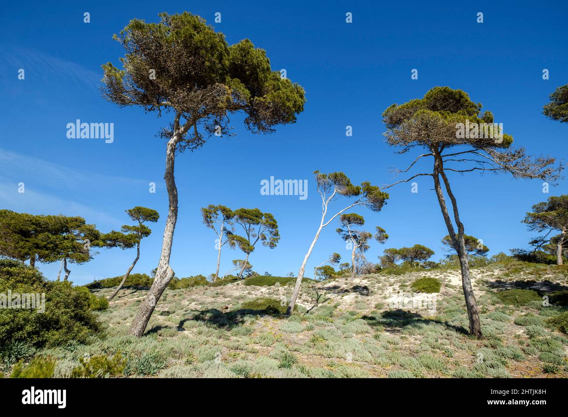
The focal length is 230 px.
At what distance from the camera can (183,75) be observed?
32.6 feet

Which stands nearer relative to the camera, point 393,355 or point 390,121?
point 393,355

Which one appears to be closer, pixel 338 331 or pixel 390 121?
pixel 338 331

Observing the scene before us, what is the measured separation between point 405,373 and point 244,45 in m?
13.3

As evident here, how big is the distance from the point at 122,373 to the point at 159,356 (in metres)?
1.34

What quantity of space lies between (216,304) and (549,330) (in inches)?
735

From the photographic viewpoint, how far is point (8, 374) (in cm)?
404

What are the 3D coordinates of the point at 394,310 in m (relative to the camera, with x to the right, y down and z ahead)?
(7.46, 6.90, 15.58)

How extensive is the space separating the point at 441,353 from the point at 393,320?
206 inches

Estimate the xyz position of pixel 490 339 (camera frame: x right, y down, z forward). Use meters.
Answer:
(8.21, 5.23, 9.22)

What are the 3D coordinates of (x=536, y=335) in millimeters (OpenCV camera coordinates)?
(9923, 4983, 9078)

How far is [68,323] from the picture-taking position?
625 centimetres

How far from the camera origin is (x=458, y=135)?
36.2 feet

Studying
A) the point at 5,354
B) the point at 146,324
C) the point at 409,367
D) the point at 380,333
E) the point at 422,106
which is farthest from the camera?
the point at 422,106

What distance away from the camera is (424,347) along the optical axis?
841cm

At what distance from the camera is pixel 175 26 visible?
9508mm

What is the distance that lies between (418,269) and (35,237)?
4294cm

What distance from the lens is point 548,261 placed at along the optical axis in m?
31.8

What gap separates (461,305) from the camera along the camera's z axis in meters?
15.2

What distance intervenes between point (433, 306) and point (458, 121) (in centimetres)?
1221

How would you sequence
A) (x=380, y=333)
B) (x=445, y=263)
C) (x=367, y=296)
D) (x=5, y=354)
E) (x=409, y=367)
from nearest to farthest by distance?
(x=5, y=354)
(x=409, y=367)
(x=380, y=333)
(x=367, y=296)
(x=445, y=263)

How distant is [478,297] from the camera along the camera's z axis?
16.2m

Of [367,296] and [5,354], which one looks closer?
[5,354]
